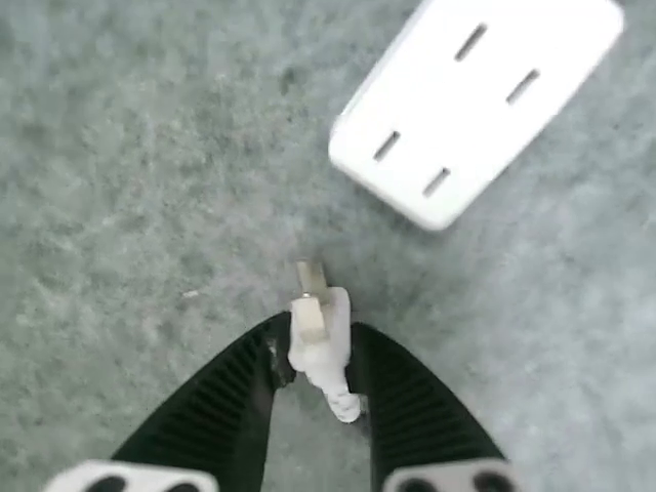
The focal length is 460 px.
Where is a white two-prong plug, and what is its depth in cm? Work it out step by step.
Position in the image: (321, 354)
Opposite edges: (290, 345), (349, 340)
Size in the image = sqrt((349 - 290)^2 + (345 - 340)^2) = 59 px
Real size ≈ 1.4 cm
Depth = focal length * real size / size in the image = 460 * 1.4 / 59 = 10.9 cm
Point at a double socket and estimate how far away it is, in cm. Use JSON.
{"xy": [477, 101], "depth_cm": 8.3}
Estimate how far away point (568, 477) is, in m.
0.16
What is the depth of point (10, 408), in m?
0.14
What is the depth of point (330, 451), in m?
0.15
